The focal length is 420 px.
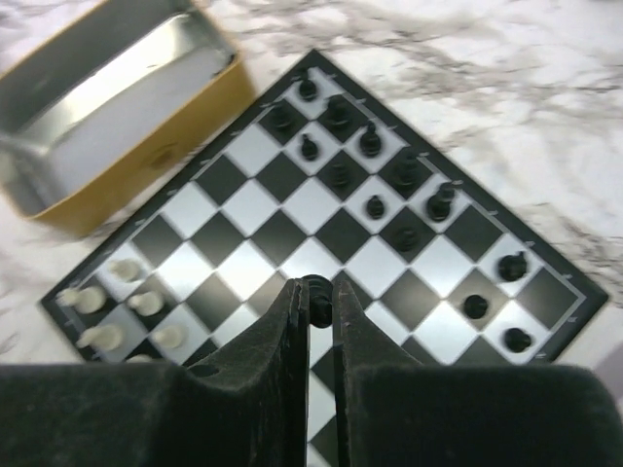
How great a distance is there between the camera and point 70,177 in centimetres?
35.4

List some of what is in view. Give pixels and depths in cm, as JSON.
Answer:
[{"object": "board", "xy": [311, 207], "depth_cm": 30.2}]

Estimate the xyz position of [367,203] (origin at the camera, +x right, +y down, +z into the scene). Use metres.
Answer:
(0.039, -0.021, 0.293)

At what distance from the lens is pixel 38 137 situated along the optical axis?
1.206 feet

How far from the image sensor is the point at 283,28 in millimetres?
361

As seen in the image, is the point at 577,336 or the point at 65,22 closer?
the point at 577,336

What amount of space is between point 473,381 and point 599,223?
32.3cm

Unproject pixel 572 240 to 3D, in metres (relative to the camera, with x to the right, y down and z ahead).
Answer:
(0.187, 0.005, 0.288)

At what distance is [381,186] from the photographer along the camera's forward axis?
0.982ft

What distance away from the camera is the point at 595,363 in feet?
0.881

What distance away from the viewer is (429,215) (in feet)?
0.938

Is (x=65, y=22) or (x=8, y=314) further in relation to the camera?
(x=65, y=22)

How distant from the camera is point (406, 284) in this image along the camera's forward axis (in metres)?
0.281

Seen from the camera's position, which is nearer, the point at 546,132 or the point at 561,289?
the point at 561,289

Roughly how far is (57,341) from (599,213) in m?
0.409

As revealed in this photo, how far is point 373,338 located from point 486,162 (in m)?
0.261

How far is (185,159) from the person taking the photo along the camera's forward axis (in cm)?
34.1

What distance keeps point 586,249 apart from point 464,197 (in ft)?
0.311
